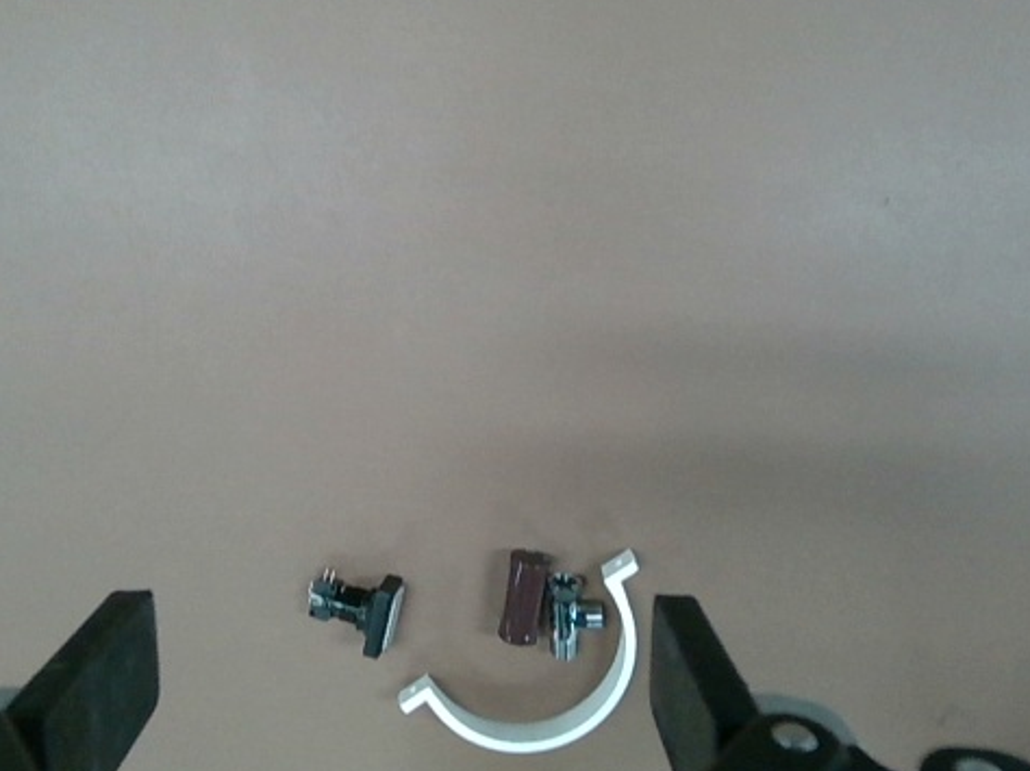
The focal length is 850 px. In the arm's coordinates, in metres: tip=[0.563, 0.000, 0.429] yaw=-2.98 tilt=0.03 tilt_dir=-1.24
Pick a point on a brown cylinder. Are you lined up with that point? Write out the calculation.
Brown cylinder: at (529, 565)
Going straight down, the gripper lands at: (446, 375)
Error right in the image ≈ 0.055 m
Error up in the image ≈ -0.133 m
Image right, in the arm's axes = (cos(yaw), sin(yaw)) = (cos(-2.98), sin(-2.98)) = (-0.987, -0.161)
Image up, in the arm's axes = (-sin(yaw), cos(yaw)) = (0.161, -0.987)
Move = error right · image right + error up · image up = 0.055 · (-0.987, -0.161) + (-0.133) · (0.161, -0.987) = (-0.076, 0.122) m
New position = tip + move = (0.563, 0.000) + (-0.076, 0.122) = (0.487, 0.122) m
Distance to move = √((-0.076)² + 0.122²) = 0.144 m
Lined up (within 0.02 m)? 0.144 ≥ 0.02, so no
